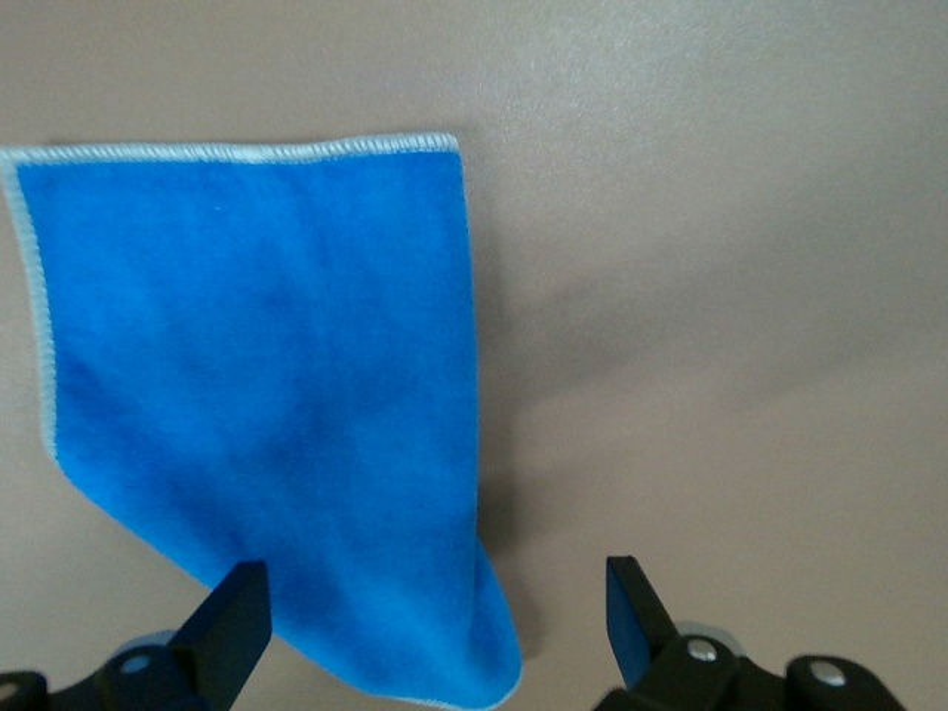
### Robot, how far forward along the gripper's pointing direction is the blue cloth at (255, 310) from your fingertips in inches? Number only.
2.9

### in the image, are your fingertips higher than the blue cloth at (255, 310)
no

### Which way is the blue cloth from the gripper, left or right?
left

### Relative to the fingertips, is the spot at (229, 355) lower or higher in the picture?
higher

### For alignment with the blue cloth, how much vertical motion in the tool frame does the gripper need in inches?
up 2.8

